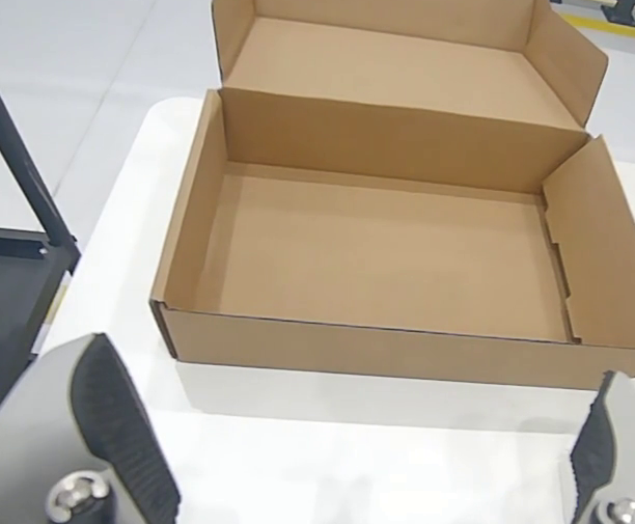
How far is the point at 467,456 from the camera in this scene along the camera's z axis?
0.305m

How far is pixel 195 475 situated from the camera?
0.284 metres

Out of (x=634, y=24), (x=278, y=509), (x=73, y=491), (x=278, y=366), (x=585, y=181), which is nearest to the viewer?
(x=73, y=491)

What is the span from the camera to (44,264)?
64.2 centimetres

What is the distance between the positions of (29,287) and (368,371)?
480mm

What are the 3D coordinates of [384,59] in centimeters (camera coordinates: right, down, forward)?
(6.5, -19.3, 51.4)

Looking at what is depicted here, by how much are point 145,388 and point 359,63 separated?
0.356 metres

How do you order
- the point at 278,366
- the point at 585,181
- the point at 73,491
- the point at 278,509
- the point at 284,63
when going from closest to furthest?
the point at 73,491 < the point at 278,509 < the point at 278,366 < the point at 585,181 < the point at 284,63

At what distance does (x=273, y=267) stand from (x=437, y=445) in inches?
7.08

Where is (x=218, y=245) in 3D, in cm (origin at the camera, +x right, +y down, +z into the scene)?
(-7.7, -1.2, 39.9)

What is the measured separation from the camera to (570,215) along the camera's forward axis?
1.371 ft

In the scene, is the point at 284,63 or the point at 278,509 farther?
the point at 284,63

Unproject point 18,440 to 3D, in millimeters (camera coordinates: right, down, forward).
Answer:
(-49, 28, 77)

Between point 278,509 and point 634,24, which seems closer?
point 278,509

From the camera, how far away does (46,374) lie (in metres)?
0.087

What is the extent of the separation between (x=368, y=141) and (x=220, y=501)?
306mm

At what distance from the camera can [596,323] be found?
1.170 feet

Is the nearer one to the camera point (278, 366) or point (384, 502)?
point (384, 502)

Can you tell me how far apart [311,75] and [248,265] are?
0.187 meters

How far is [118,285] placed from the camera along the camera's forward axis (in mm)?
369

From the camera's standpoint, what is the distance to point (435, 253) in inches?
16.33

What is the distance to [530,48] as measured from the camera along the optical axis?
1.814ft

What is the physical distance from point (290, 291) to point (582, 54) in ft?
1.134
